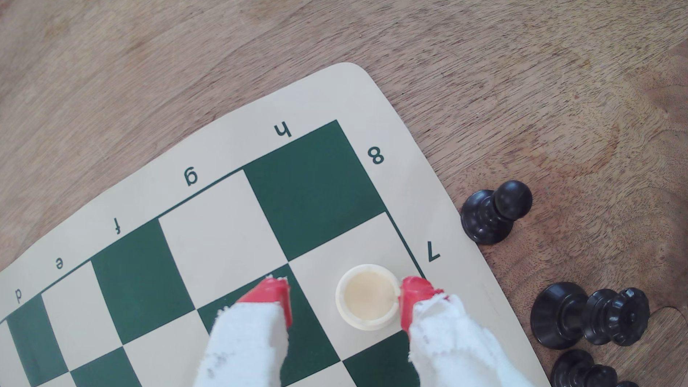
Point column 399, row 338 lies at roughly 13.9 cm from the camera.
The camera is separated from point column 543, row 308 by 13.4 cm.
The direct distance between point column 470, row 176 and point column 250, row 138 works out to 7.8 cm.
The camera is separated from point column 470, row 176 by 15.1 cm.
